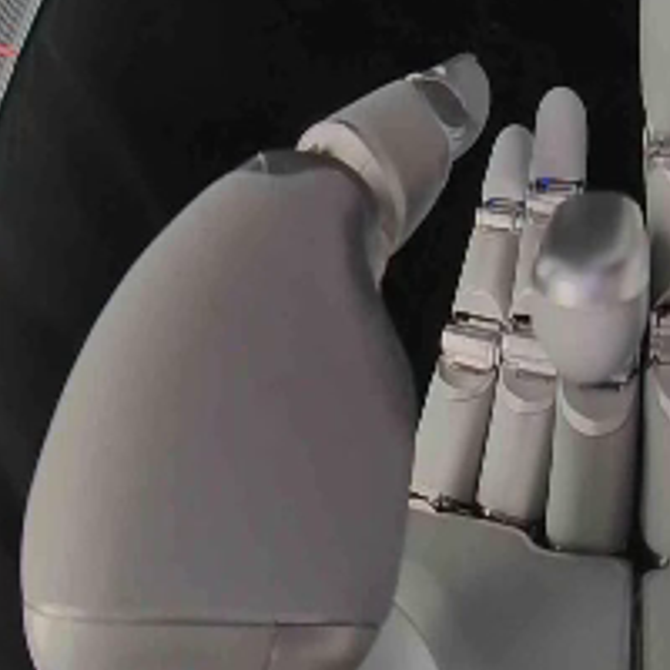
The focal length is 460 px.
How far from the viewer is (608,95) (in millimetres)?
501

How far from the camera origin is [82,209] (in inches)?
33.87

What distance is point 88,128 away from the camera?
876mm

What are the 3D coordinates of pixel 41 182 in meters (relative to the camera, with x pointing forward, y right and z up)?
(0.927, -0.693, 0.258)

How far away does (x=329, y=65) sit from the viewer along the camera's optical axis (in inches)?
26.32

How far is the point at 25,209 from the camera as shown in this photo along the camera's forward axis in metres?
0.944

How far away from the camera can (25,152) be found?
971 mm

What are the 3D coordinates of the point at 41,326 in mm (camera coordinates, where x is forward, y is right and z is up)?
(882, -631, -5)

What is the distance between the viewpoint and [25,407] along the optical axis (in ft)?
2.915

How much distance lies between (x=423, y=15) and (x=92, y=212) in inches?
27.61

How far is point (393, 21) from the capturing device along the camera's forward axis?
63.2 centimetres

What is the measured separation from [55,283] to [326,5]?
0.710 meters

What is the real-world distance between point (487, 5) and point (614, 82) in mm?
213

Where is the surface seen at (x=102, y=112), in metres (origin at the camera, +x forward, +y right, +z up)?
(0.865, -0.510, 0.363)

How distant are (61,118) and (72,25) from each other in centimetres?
23.0

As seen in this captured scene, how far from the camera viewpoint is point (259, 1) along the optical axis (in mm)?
730

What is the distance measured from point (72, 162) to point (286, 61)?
540 millimetres

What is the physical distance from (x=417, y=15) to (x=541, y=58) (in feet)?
0.660
